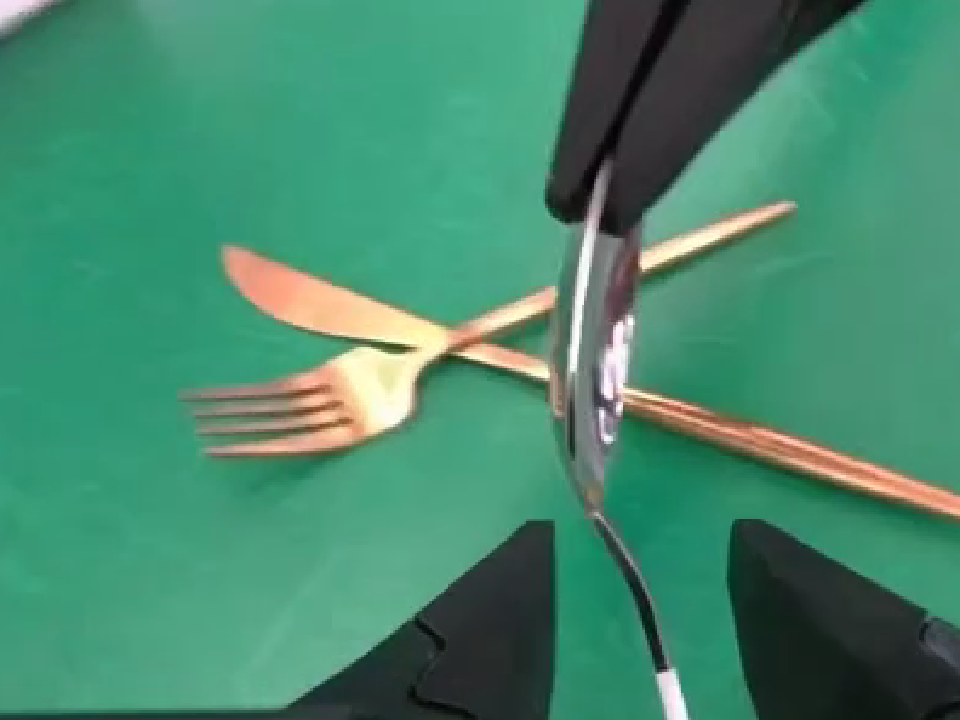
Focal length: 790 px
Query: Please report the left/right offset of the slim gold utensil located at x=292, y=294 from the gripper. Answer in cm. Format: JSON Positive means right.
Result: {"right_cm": -8.6}
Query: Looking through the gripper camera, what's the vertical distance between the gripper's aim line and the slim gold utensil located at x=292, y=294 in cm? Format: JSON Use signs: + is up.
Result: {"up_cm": 1.5}
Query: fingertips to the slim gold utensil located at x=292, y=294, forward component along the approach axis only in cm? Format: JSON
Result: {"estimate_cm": 11.2}
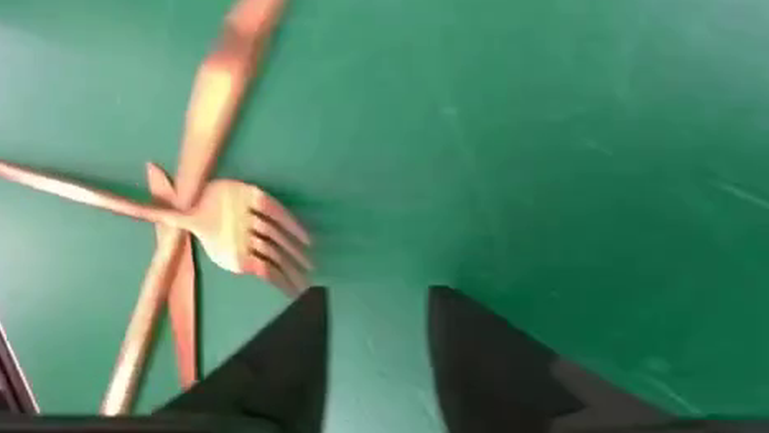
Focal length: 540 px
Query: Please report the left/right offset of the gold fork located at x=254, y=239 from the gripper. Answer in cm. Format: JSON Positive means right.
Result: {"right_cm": -3.0}
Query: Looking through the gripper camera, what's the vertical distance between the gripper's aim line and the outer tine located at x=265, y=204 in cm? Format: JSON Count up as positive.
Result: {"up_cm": 1.1}
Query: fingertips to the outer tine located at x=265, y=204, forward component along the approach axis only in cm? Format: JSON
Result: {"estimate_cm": 3.1}
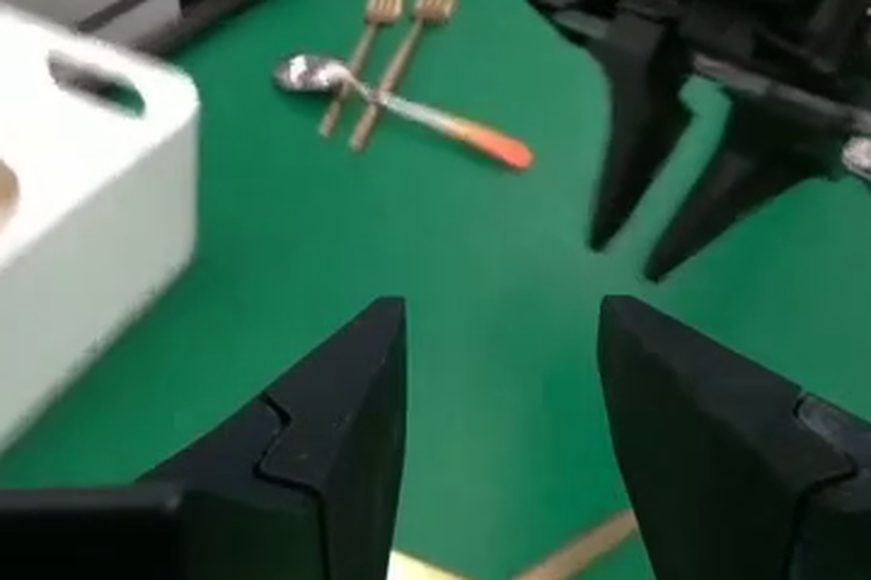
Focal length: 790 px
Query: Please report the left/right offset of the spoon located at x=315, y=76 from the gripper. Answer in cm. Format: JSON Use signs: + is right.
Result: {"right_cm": -8.2}
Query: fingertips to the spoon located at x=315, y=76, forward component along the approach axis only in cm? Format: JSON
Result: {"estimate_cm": 36.8}
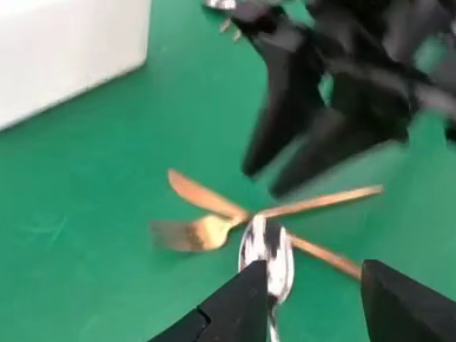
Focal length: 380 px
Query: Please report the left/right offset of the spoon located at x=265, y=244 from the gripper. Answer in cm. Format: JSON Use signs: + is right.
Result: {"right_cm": -2.0}
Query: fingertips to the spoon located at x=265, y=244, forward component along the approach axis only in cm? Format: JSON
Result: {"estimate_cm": 13.0}
